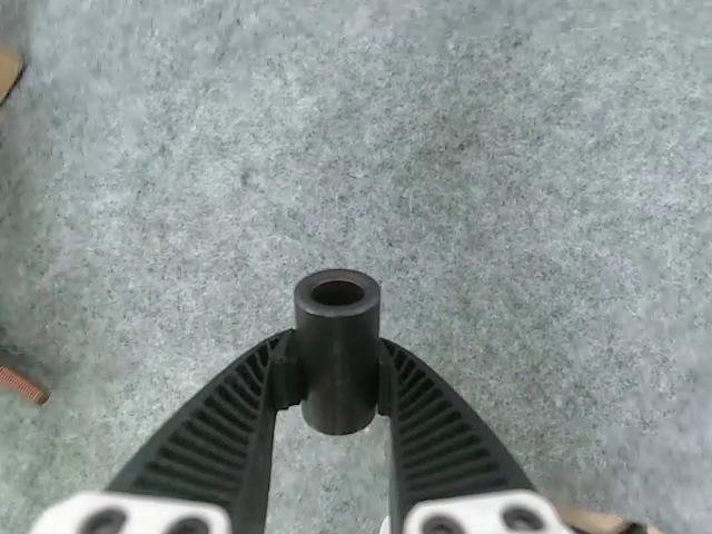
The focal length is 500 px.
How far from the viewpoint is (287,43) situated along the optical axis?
0.260 metres

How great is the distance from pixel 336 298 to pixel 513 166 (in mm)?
142

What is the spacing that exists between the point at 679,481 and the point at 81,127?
1.111 feet

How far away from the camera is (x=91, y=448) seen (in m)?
0.257

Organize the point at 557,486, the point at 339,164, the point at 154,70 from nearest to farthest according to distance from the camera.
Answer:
the point at 557,486 → the point at 339,164 → the point at 154,70

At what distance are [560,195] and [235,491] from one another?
7.75 inches

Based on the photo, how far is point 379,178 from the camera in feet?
0.806

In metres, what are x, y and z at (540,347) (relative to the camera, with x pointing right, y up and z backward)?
(0.078, -0.036, -0.225)

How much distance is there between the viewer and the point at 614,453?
0.703 feet

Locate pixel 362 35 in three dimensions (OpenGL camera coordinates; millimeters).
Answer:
(-2, 117, -254)

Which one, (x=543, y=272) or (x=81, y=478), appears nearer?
(x=543, y=272)

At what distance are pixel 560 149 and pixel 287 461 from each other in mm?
194

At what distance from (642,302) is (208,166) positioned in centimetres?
21.7

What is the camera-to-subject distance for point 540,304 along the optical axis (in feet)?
0.745

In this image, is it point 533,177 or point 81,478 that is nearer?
point 533,177

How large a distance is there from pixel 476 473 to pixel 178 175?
0.752 ft

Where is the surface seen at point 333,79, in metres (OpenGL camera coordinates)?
(-0.017, 0.095, -0.254)

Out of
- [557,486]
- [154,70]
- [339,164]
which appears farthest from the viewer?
[154,70]

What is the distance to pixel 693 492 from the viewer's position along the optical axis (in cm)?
20.7

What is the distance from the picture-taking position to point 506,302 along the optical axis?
0.754 feet

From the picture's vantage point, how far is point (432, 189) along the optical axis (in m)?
0.241

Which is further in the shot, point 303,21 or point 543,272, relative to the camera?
point 303,21

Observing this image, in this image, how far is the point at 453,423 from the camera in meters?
0.097
